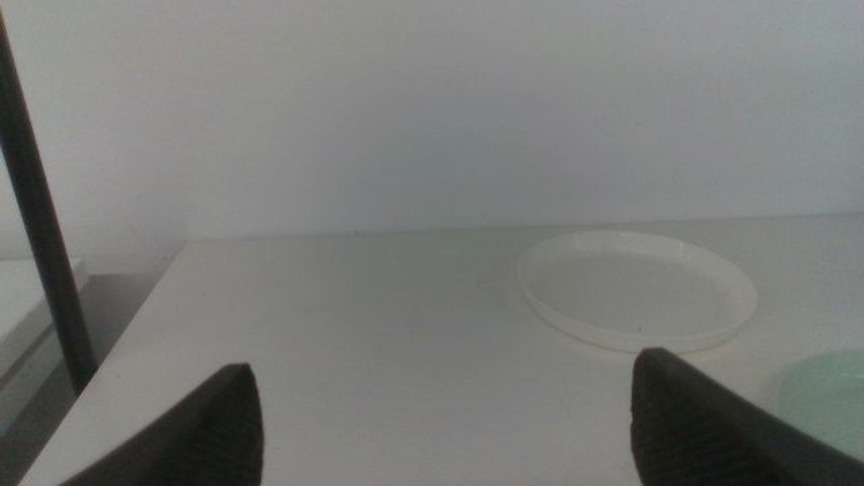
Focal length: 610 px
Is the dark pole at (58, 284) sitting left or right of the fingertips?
For the dark pole at (58, 284), it's left.

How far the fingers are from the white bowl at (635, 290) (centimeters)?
Around 45.0 centimeters, I'd say.

